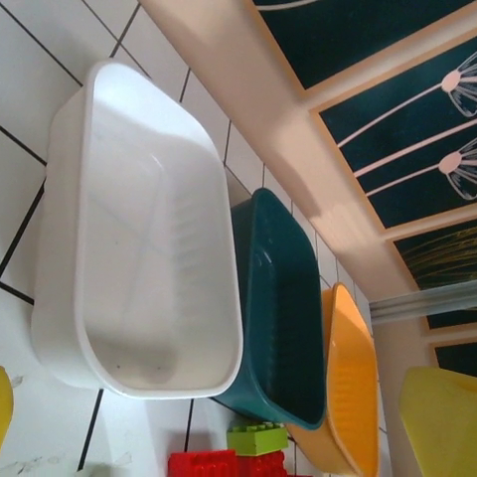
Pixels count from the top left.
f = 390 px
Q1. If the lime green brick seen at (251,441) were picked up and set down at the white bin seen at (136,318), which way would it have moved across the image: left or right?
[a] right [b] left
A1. b

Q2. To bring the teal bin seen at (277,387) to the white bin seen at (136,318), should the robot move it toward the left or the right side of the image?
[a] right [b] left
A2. b

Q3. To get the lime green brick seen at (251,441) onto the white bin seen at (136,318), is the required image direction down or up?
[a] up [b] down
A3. a

